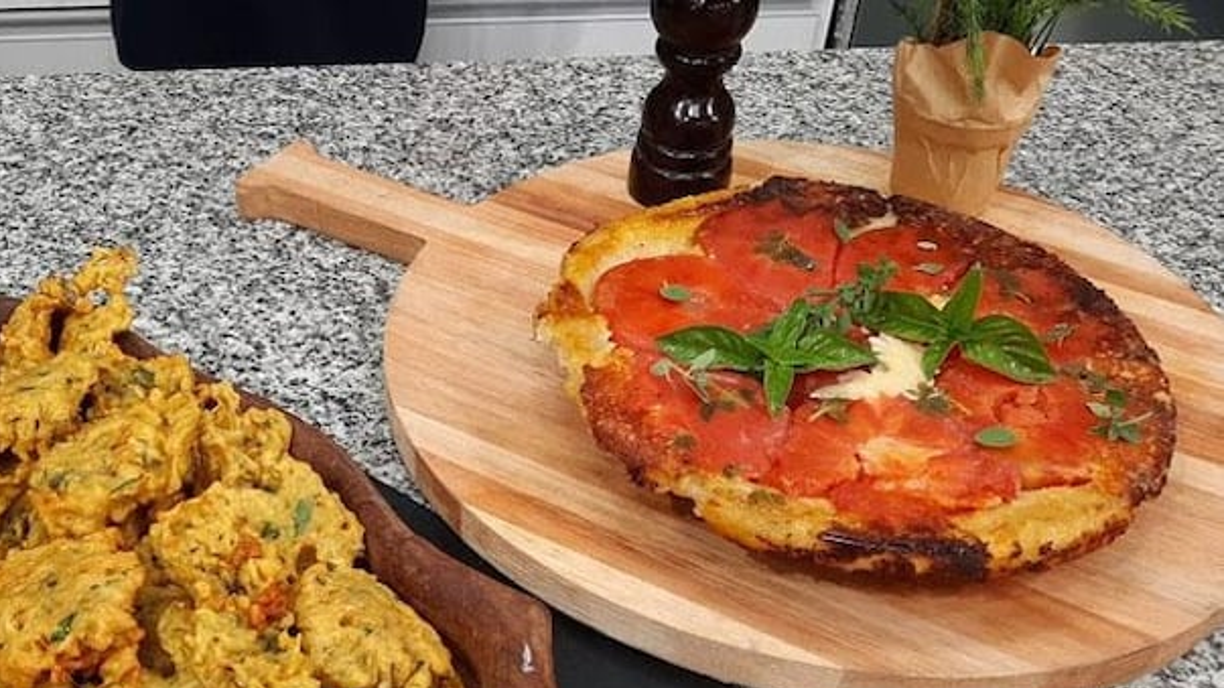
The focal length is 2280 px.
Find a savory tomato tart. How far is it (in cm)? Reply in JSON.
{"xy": [861, 378], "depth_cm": 97.0}
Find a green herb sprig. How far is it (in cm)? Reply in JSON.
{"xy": [770, 350], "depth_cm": 96.1}
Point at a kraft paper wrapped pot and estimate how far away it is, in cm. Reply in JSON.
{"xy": [963, 118], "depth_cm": 110.2}
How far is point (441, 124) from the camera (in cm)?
130.2
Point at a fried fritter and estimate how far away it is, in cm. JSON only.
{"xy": [61, 617], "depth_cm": 81.4}
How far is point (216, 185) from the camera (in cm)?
122.9
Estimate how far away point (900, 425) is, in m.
0.947
